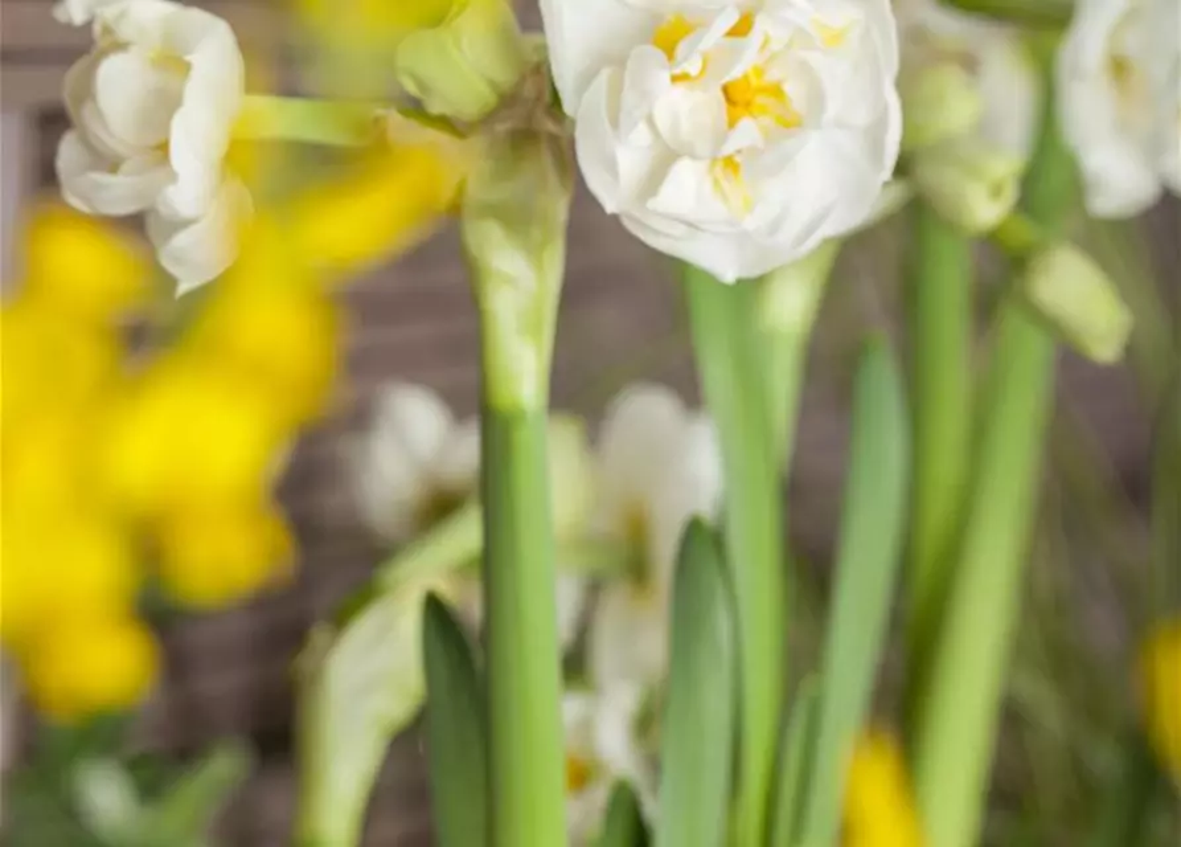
<question>Distance from camera to the white daffodil flower at pixel (x=648, y=524) minus distance to the spot at pixel (x=175, y=228): what is it?</question>
<answer>6.8 cm</answer>
<question>Range to the white petal at pixel (x=636, y=447)?</question>
<answer>28.5 cm</answer>
<question>Camera distance of the spot at pixel (x=762, y=475)?</question>
<answer>24.7 cm</answer>
<question>I'd like the distance from the camera to the spot at pixel (x=696, y=471).</question>
<answer>27.7 cm</answer>
<question>how far between the white petal at pixel (x=636, y=447) and the white daffodil flower at pixel (x=648, y=524)</question>
<answer>1.1 cm</answer>
<question>Checking: how far is the spot at pixel (x=864, y=66) from my camera right now?</question>
<answer>20.8 cm</answer>
<question>What's the as-the-crow-flies distance from the spot at pixel (x=762, y=475) to the spot at pixel (x=864, y=66)?</question>
<answer>5.8 cm</answer>
